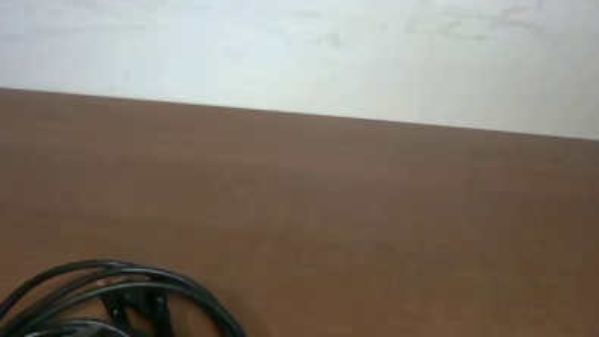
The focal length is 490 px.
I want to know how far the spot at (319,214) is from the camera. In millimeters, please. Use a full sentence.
Looking through the camera, the spot at (319,214) is about 441 mm away.
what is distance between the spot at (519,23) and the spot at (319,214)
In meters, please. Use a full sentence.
From the spot at (519,23) to the spot at (319,214) it is 0.324 m.
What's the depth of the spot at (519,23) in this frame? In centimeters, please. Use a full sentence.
Seen from the camera, the spot at (519,23) lies at a depth of 53.6 cm.
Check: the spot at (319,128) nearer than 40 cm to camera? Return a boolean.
false
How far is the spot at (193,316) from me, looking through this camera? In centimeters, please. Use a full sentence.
The range from the camera to the spot at (193,316) is 33.6 cm.
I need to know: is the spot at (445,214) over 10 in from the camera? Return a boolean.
true
